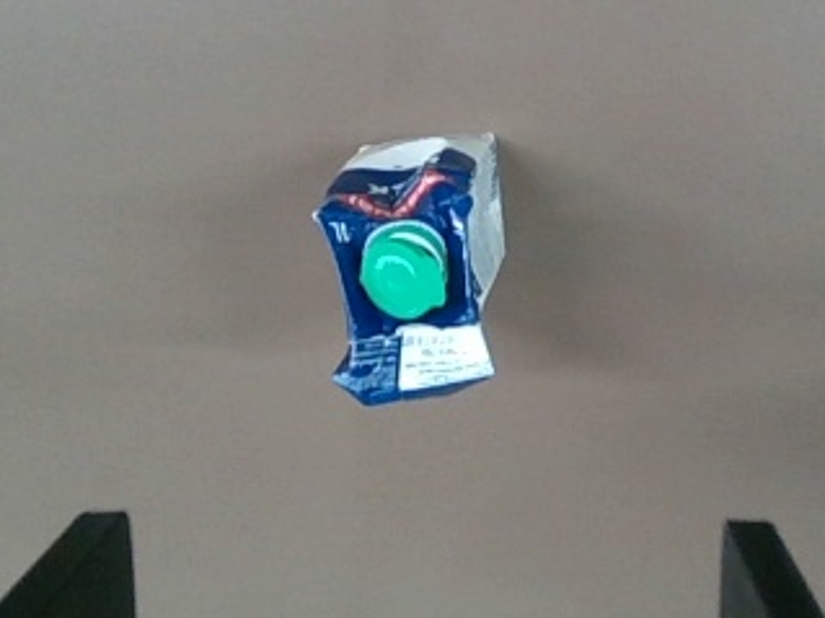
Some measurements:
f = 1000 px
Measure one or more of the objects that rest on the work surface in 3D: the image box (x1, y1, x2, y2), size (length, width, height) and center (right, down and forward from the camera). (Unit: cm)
1. blue and white carton: [316, 134, 504, 406], [8.0, 6.0, 20.8], [1.1, -3.7, 45.2] cm

